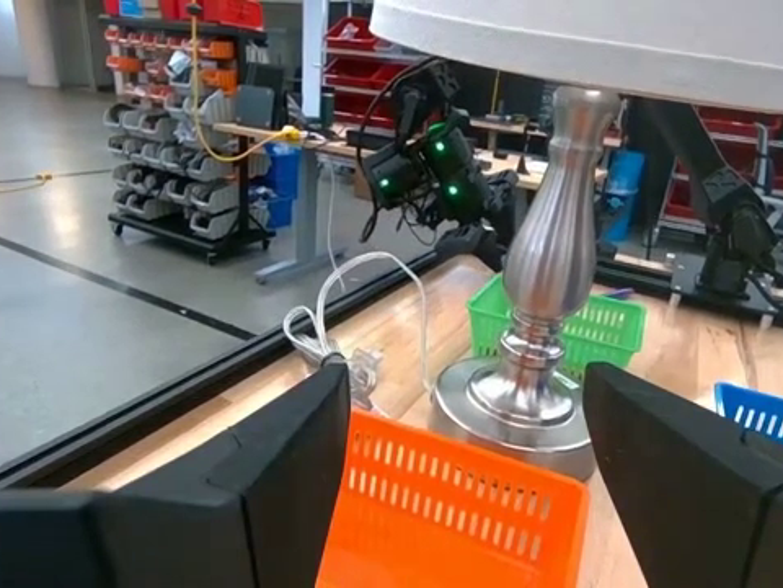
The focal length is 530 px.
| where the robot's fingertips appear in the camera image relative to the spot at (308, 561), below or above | above |
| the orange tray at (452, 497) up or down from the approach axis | down |
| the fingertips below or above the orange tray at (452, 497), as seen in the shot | above |
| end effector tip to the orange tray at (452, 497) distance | 0.207 meters |
